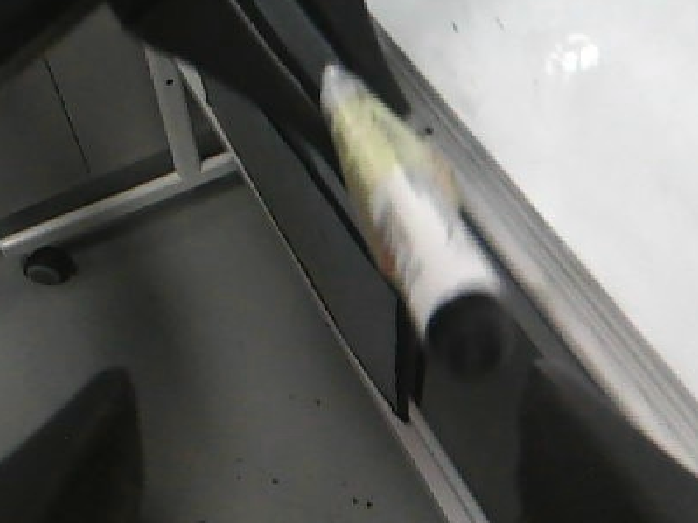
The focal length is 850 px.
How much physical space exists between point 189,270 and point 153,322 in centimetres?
10.0

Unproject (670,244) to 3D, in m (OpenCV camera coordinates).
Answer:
(0.095, -0.005, 0.257)

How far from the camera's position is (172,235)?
55.82 inches

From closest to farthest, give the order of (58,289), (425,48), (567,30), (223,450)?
(567,30)
(425,48)
(223,450)
(58,289)

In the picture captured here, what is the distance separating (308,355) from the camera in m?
1.25

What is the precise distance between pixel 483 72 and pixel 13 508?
0.839 feet

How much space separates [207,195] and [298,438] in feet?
1.50

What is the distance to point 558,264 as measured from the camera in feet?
0.91

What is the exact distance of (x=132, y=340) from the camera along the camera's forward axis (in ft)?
4.39

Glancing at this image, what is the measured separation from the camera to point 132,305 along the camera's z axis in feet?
4.49

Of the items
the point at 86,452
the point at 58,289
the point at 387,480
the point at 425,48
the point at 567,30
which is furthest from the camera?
the point at 58,289

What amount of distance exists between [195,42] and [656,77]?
14.4cm

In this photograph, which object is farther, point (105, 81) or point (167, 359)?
point (167, 359)

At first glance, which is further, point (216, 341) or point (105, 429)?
point (216, 341)

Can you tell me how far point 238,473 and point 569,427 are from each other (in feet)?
3.81

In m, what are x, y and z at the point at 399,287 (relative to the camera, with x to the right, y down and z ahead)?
(0.010, 0.005, 0.166)

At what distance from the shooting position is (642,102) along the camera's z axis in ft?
0.87

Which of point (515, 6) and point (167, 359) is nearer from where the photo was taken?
point (515, 6)

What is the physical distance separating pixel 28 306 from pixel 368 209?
1.31m

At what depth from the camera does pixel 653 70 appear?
264 millimetres

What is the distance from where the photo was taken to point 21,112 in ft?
3.92

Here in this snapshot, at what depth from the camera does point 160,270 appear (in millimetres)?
1392

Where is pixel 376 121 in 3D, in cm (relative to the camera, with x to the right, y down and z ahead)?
(0.7, -3.3, 20.2)
